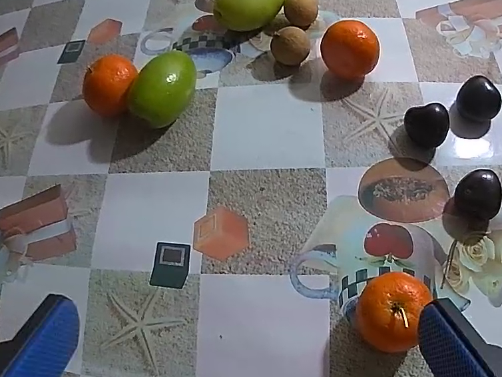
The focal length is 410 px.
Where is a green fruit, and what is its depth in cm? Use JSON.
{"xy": [165, 83], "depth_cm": 23.8}
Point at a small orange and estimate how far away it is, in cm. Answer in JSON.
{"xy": [110, 77], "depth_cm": 24.5}
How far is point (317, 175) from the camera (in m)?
0.23
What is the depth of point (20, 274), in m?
0.23
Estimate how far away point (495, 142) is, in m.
0.22
